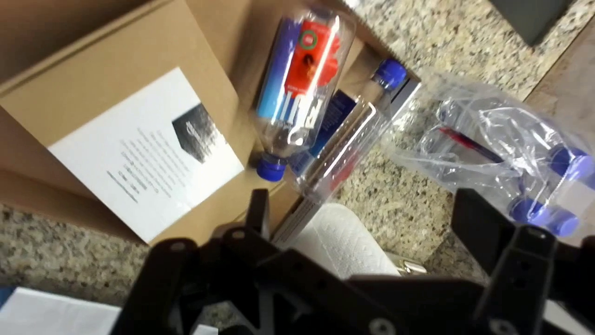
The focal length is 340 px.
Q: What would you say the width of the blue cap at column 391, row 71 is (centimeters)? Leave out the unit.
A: 3.1
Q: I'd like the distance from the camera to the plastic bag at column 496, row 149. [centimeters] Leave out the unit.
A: 34.3
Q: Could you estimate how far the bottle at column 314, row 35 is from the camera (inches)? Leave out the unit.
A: 12.3
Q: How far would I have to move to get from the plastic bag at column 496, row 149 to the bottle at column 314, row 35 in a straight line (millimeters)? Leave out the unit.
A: 213
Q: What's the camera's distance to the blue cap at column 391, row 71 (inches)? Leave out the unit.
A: 14.9
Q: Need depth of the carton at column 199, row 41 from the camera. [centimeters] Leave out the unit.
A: 30.3
